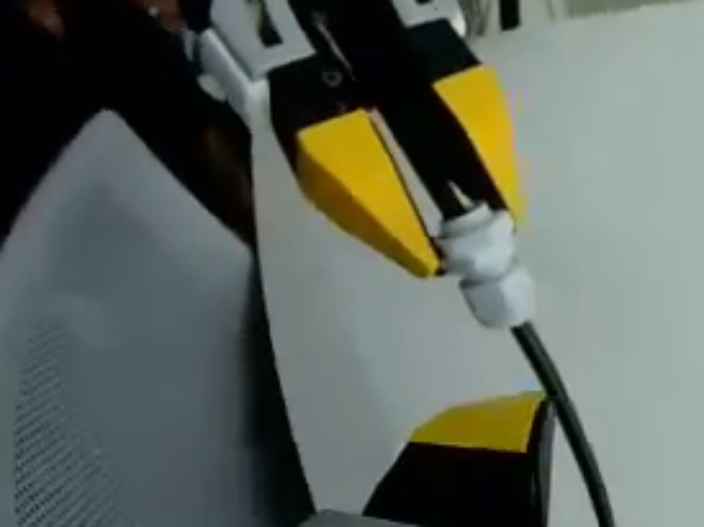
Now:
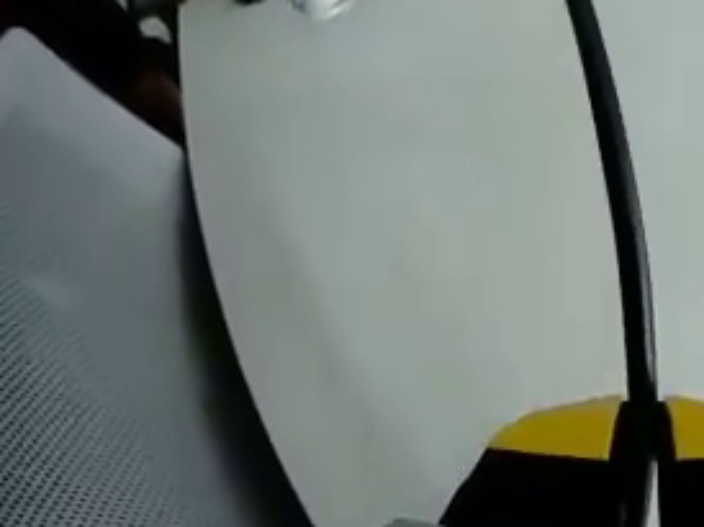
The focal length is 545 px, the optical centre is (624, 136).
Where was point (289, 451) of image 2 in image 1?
out of view
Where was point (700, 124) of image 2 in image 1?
out of view
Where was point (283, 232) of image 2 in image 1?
[353, 370]
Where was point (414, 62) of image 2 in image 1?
hidden
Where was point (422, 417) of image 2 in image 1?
out of view
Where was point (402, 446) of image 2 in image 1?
out of view
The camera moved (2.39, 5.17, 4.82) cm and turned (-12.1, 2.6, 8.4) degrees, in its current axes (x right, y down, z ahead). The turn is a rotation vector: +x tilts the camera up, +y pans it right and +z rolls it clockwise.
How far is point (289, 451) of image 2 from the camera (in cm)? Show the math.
In image 1: out of view, so can't triangulate
Depth ≈ 16.8 cm
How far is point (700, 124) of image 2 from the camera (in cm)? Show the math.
In image 1: out of view, so can't triangulate
Depth ≈ 30.4 cm
